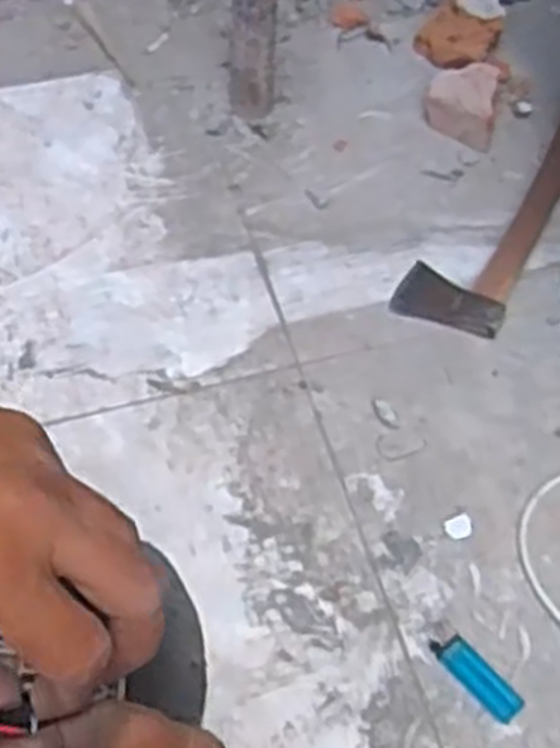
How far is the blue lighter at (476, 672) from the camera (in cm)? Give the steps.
Edges: (431, 627), (518, 713)
Actual size ≈ 8.8 cm
Size in the image = √((518 − 431)² + (713 − 627)²) = 122 px
Focal length ≈ 1040 px
Depth = focal length × actual size / size in the image = 1040 × 8.8 / 122 = 75.0 cm
